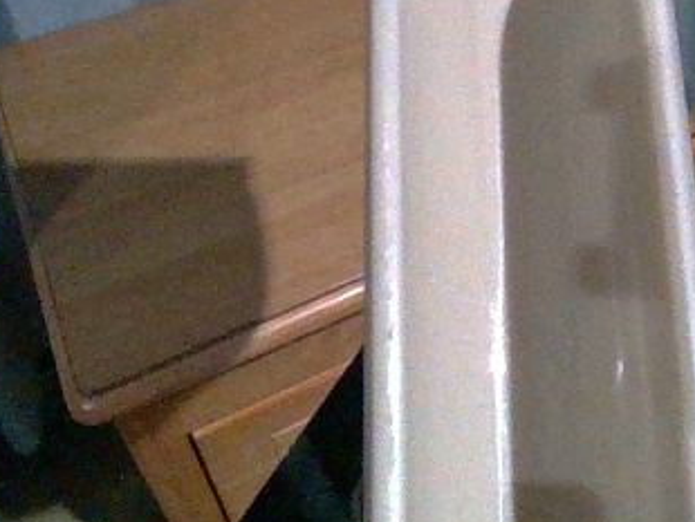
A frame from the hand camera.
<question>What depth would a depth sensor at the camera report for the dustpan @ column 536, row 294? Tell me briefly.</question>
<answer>Roughly 90 millimeters from the viewpoint.</answer>
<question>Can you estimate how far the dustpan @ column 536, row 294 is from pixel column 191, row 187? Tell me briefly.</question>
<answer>About 572 millimeters, straight-line.</answer>
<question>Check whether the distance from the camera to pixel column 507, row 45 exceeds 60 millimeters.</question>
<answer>yes</answer>
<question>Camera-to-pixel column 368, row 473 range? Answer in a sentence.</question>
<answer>I'd say 70 millimeters.</answer>
